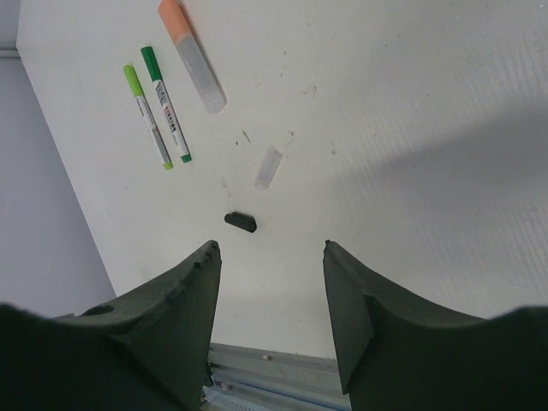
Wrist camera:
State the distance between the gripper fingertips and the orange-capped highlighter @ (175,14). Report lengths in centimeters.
27.7 cm.
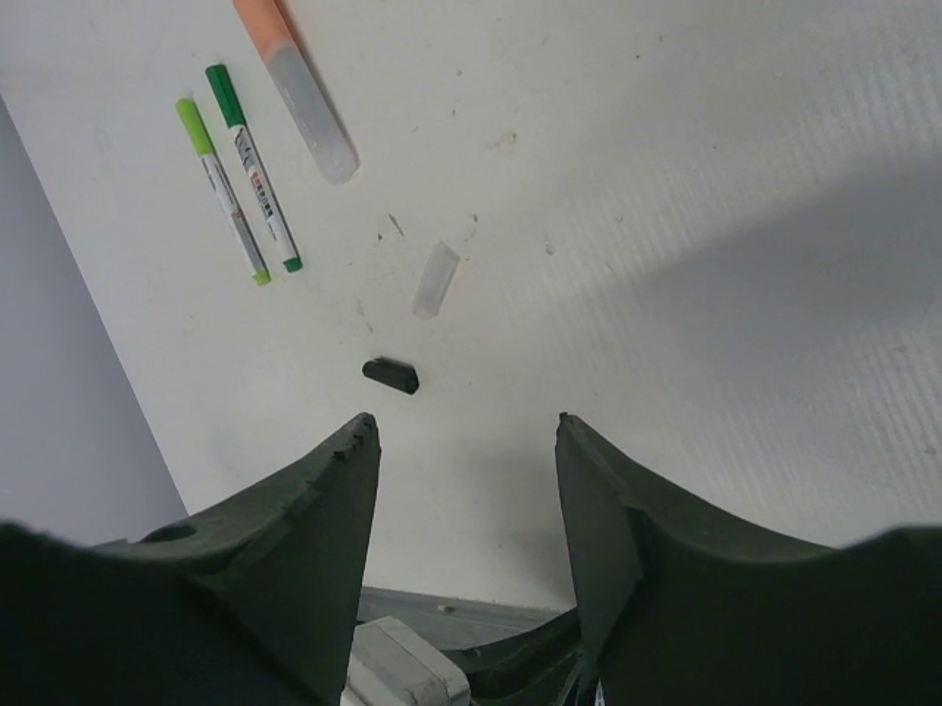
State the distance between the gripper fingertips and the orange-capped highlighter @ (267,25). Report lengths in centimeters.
26.8 cm.
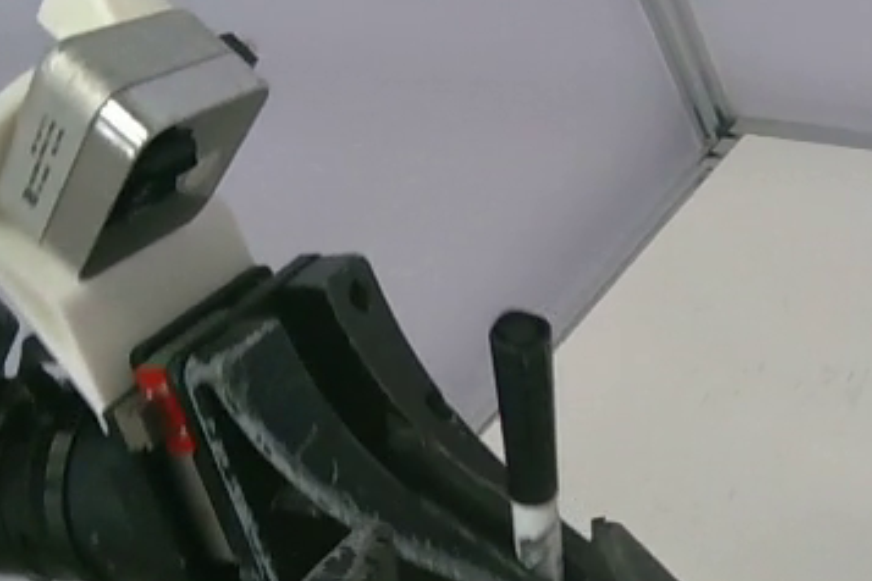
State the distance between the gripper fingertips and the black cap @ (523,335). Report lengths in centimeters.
4.9 cm.
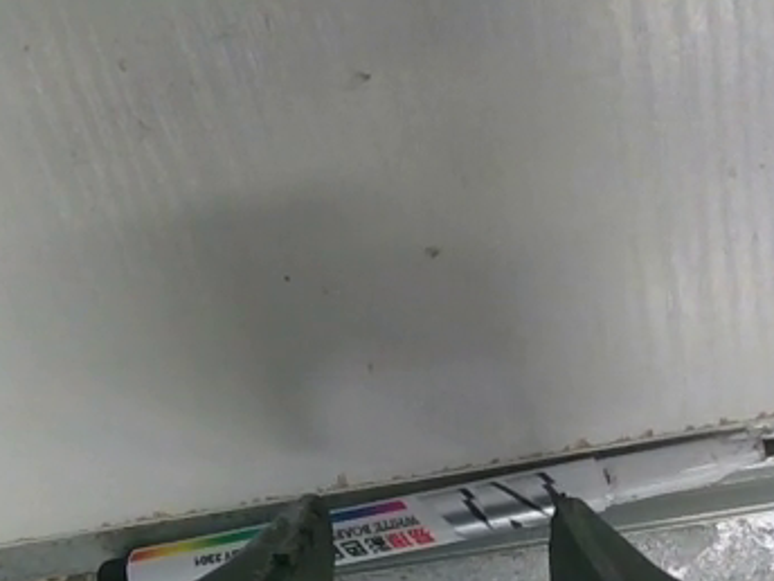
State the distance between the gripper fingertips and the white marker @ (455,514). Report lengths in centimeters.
1.6 cm.
